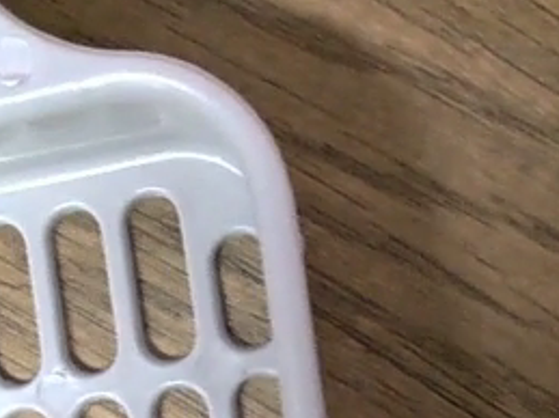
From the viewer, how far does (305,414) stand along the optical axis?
87 mm

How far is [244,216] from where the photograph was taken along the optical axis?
4.22 inches

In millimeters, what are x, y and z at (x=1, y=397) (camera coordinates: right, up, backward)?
(-37, -25, -112)

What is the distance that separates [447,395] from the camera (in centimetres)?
10.1

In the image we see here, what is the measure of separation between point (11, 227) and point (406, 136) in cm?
5.3

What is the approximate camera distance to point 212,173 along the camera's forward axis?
0.108 m

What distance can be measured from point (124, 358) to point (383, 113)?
45mm

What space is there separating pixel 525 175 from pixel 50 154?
0.059m

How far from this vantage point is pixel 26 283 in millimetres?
113

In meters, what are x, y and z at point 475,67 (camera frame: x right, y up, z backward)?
(0.024, 0.017, -0.104)

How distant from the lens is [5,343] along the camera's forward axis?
11.3 centimetres

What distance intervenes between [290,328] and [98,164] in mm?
38

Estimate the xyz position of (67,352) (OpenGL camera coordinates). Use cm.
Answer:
(-2.8, -1.9, -11.1)

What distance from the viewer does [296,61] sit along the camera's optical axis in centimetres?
10.9

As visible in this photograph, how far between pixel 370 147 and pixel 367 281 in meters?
0.017

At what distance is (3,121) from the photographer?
0.097 metres

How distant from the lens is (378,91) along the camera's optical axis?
107 mm
